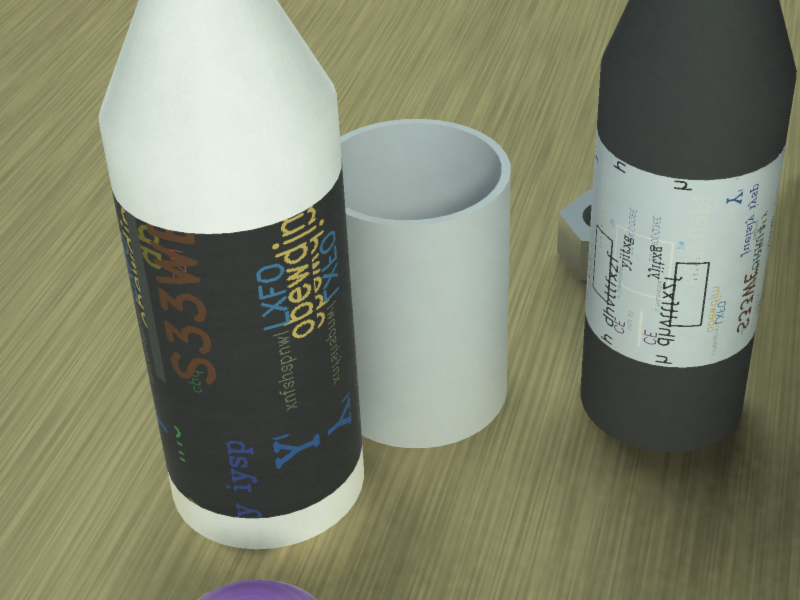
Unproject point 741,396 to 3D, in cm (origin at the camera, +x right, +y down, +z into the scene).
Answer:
(12.3, 3.5, 48.3)

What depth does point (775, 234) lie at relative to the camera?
22.98 inches

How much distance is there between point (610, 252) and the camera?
0.444 m

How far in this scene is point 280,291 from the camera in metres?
0.389

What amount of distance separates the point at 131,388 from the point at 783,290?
266mm

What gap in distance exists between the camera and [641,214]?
425 millimetres

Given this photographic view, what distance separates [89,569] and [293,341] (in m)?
0.114

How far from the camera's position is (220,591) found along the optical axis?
370 mm

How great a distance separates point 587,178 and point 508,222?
17.7 centimetres

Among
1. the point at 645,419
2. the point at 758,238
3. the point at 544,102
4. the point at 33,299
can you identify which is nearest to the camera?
the point at 758,238

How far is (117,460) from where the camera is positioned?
0.487 metres

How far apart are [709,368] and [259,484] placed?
15.7cm

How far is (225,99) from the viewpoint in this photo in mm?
356

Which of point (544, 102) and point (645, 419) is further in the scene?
point (544, 102)

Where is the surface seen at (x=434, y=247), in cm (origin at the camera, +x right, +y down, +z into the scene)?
(1.1, -1.7, 43.3)

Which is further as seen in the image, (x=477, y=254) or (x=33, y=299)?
(x=33, y=299)

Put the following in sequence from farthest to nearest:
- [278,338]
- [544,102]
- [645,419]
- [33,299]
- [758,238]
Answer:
1. [544,102]
2. [33,299]
3. [645,419]
4. [758,238]
5. [278,338]

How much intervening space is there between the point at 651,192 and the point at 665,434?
0.330ft

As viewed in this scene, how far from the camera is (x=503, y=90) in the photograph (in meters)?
0.693

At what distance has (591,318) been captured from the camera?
472 mm

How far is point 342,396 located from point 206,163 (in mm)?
106

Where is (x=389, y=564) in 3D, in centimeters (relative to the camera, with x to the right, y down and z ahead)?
(-0.3, 8.7, 44.4)

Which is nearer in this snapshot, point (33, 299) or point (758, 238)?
point (758, 238)
